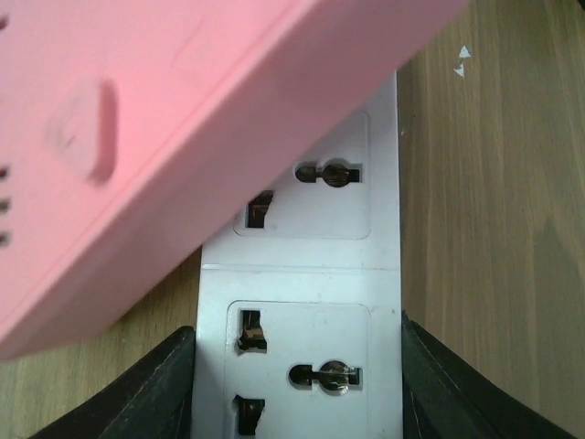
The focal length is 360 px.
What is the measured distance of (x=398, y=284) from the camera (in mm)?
86

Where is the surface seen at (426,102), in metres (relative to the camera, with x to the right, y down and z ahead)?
(0.055, -0.049, 0.148)

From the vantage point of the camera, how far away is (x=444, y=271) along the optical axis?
13.5 cm

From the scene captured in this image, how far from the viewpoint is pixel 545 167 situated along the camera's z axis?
0.509ft

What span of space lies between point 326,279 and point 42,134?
0.066 metres

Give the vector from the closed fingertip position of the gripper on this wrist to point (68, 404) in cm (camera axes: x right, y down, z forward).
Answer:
(-6.5, 2.0, 0.6)

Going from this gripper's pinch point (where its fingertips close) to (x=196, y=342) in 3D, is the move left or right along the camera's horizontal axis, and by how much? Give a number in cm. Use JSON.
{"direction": "left", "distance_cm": 2.4}

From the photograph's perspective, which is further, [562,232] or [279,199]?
[562,232]

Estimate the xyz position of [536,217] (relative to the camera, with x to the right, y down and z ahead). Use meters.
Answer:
(0.102, -0.002, 0.149)

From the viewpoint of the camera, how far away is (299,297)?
87mm

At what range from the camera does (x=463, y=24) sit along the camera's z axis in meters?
0.161

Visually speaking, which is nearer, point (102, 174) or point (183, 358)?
point (102, 174)

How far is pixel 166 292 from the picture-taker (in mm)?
113

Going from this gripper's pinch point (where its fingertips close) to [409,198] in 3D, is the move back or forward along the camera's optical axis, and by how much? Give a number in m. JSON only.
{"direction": "forward", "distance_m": 0.042}

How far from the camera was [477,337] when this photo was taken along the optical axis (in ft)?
0.436

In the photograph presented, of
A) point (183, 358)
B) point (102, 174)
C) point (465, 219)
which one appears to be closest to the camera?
point (102, 174)

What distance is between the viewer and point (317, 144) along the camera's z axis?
0.306 feet

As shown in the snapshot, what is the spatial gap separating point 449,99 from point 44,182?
0.148 meters

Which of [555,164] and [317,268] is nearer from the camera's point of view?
[317,268]

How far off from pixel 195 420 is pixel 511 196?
0.143m

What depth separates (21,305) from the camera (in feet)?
0.206

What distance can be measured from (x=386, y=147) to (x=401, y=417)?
0.065 meters

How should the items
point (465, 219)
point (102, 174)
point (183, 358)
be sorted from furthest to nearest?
point (465, 219) > point (183, 358) > point (102, 174)

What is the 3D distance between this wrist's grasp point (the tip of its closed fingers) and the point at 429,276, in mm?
64

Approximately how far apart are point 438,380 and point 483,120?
0.414 feet

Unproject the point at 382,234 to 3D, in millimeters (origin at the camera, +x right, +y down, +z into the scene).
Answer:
(22, 3, 88)

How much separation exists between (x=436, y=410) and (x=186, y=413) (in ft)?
0.185
